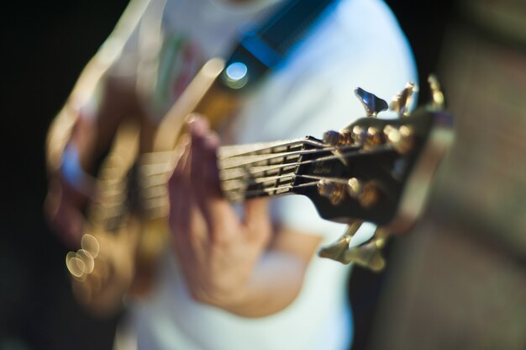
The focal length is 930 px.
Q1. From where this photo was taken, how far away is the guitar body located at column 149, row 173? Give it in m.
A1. 1.206

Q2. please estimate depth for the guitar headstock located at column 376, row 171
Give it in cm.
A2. 82.4

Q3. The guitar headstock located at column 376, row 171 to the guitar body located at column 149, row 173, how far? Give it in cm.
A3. 45.5

